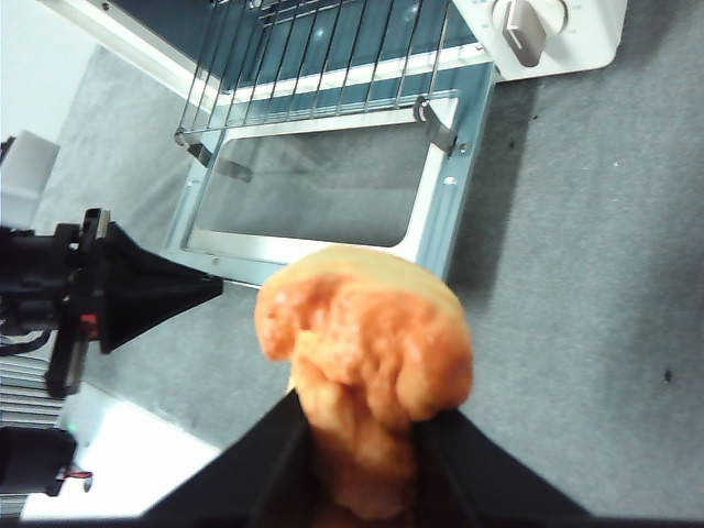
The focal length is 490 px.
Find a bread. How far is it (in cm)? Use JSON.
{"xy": [369, 336], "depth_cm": 8.8}
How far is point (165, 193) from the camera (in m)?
0.562
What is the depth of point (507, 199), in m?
0.316
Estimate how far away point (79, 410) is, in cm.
52.3
